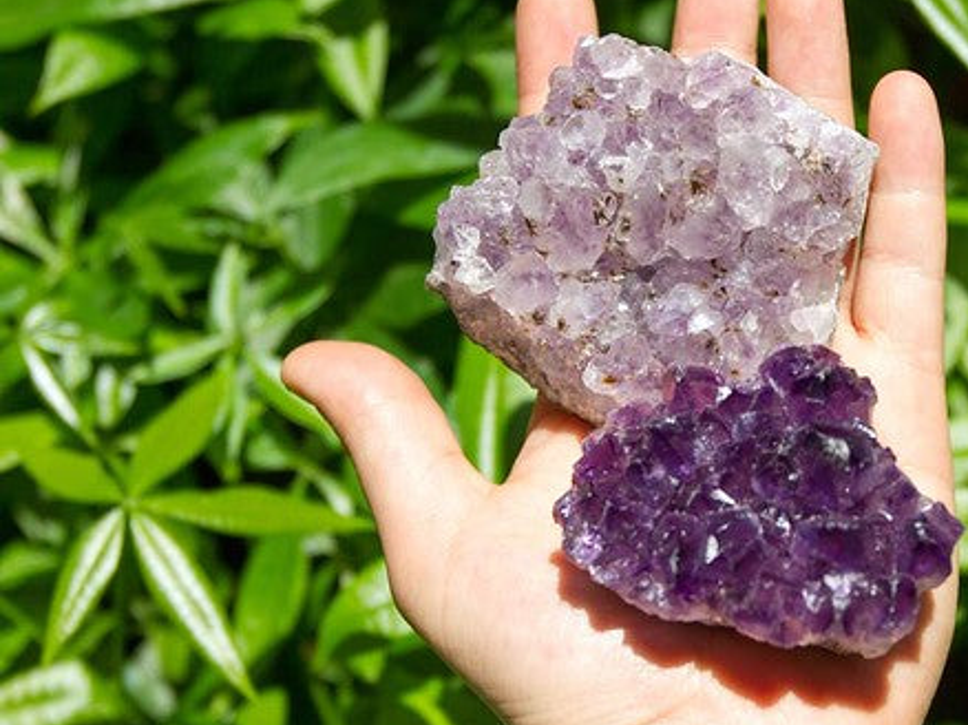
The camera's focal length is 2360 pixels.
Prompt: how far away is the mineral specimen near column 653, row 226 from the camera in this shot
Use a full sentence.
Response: Seen from the camera, the mineral specimen near column 653, row 226 lies at a depth of 49.6cm.

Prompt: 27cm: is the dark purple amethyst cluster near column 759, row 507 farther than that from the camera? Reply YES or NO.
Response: YES

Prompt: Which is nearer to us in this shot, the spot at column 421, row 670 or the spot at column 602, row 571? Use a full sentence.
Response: Out of the spot at column 421, row 670 and the spot at column 602, row 571, closest to the camera is the spot at column 602, row 571.

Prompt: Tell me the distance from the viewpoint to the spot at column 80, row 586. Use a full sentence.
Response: The spot at column 80, row 586 has a depth from the camera of 50.2cm.

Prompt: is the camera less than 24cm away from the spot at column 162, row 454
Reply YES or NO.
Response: NO

